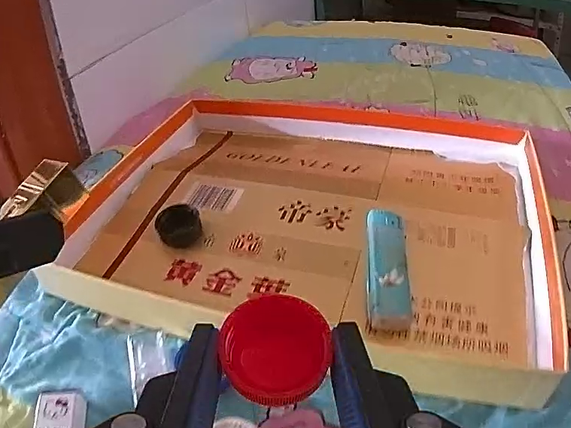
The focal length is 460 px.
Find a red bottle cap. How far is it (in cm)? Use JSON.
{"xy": [276, 350], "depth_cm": 12.1}
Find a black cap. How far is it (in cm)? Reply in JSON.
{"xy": [178, 226], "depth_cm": 29.8}
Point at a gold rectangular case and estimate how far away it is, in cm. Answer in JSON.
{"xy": [43, 185], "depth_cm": 15.9}
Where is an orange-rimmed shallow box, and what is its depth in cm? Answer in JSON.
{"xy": [547, 234], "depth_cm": 23.7}
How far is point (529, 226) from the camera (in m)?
0.280
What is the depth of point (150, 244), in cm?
30.1
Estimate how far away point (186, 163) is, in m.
0.376
